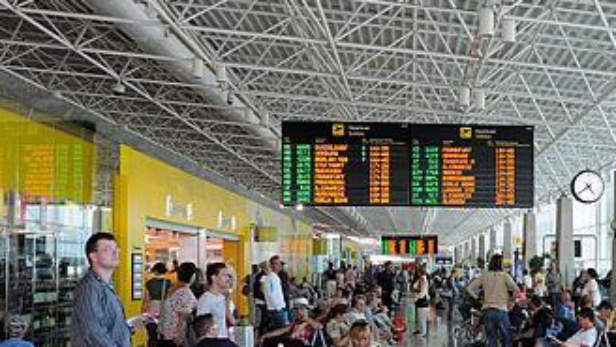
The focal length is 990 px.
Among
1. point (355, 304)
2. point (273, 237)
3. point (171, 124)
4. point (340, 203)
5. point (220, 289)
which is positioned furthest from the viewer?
point (273, 237)

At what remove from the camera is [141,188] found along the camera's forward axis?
67.3ft

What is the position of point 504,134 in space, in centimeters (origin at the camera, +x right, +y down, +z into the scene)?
(325, -66, 1623)

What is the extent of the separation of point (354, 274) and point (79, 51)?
1425 centimetres

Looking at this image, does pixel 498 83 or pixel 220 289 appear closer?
pixel 220 289

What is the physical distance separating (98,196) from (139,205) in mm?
2183

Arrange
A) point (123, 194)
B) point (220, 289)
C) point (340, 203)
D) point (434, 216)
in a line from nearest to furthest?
point (220, 289), point (340, 203), point (123, 194), point (434, 216)

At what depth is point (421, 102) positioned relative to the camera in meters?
24.7

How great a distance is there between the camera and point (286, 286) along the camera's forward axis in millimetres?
20805

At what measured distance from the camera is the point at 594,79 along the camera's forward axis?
22005 mm

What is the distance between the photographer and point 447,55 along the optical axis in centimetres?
1667

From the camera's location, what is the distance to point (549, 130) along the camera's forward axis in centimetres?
2583

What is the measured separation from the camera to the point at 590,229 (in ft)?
145

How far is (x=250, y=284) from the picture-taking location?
21.6m

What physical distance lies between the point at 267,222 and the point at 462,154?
24.7 m

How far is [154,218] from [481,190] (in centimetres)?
829

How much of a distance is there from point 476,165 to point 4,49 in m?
9.47

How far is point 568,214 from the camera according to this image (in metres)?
28.0

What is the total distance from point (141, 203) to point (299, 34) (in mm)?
5041

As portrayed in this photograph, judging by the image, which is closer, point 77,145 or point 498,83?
point 77,145

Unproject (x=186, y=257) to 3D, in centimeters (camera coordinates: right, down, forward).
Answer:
(-319, 225, 2664)

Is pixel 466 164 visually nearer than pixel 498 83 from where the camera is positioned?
Yes

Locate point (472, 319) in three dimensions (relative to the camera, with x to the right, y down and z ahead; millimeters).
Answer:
(3234, 2890, 19274)
